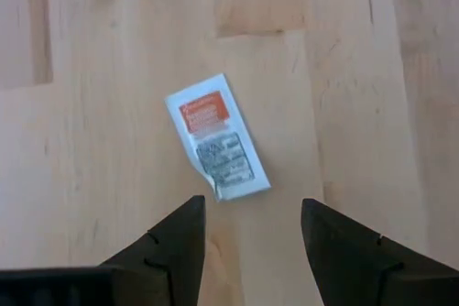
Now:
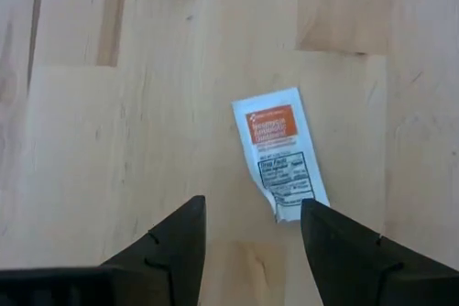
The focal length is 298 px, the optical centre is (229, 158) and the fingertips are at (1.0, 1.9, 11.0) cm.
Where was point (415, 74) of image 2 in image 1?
[332, 42]
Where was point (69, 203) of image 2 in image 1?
[30, 217]
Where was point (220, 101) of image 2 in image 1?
[154, 98]
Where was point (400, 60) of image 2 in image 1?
[316, 30]
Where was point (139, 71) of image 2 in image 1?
[75, 82]
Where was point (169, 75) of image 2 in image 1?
[104, 82]
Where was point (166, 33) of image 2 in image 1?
[94, 42]
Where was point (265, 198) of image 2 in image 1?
[206, 181]
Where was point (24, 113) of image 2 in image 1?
out of view
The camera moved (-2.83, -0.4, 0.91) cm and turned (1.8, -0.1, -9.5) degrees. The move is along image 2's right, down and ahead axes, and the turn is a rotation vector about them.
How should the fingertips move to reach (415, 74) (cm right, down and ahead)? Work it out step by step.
Same point in image 1: (332, 42)
Lens distortion: small
Corrected for the turn = (332, 42) rotated by (-1.8, 0.1, 9.5) degrees = (348, 71)
Disparity in x = 348 - 415 = -67 px
Pixels from centre = 348 - 229 = 119 px
Depth = (focal length · move right - pixels from centre · move ahead) / disparity = (298 · (-2.83) - 119 · 0.91) / (-67) = (-843.34 - 108.29) / (-67) = -951.63 / (-67) = 14.2 cm
Right of the camera ≈ 9.0 cm
Down from the camera ≈ -4.1 cm
From the fingertips = (right, down, depth) - fingertips = (9.0, -4.1, 14.2) - (1.0, 1.9, 11.0) = (8.0, -6.0, 3.2) cm
Between the fingers? no
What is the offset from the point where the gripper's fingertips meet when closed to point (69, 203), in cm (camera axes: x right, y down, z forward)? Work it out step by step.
Same point in image 1: (30, 217)
Lens distortion: small
Corrected for the turn = (30, 217) rotated by (-1.8, 0.1, 9.5) degrees = (22, 193)
Disparity in x = 22 - 69 = -47 px
Pixels from centre = 22 - 229 = -207 px
Depth = (focal length · move right - pixels from centre · move ahead) / disparity = (298 · (-2.83) - (-207) · 0.91) / (-47) = (-843.34 - (-188.37)) / (-47) = -654.97 / (-47) = 13.9 cm
Right of the camera = (x - centre x) · depth / focal length = (69 - 229) · 13.9 / 298 = -7.5 cm
Down from the camera = (y - centre y) · depth / focal length = (203 - 158) · 13.9 / 298 = 2.1 cm
From the fingertips = (right, down, depth) - fingertips = (-7.5, 2.1, 13.9) - (1.0, 1.9, 11.0) = (-8.5, 0.2, 2.9) cm
Between the fingers? no
